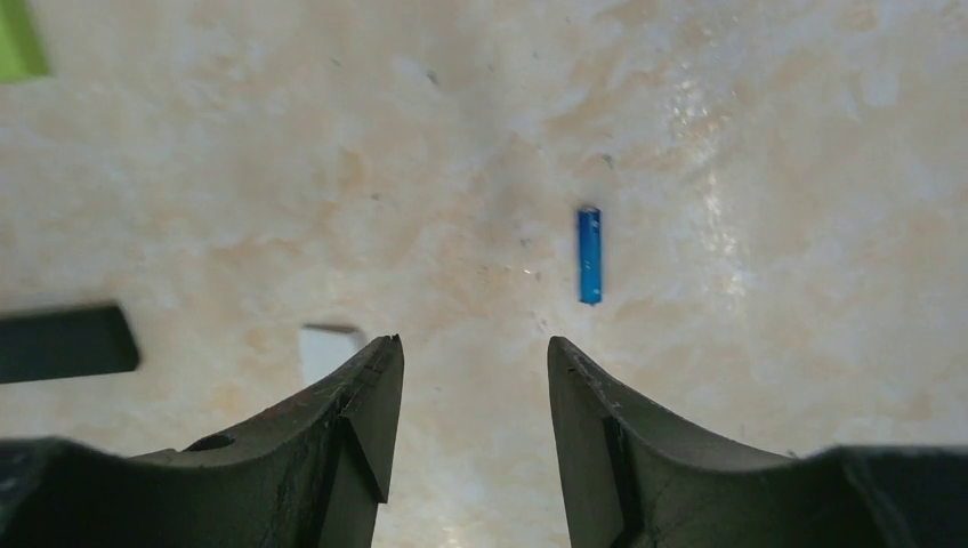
1. 100 mm forward along the gripper axis — would that still leave it short of the small blue battery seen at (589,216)? (yes/no)
no
2. Left or right of the claw is the small blue battery? Reply in plain English.
My answer: right.
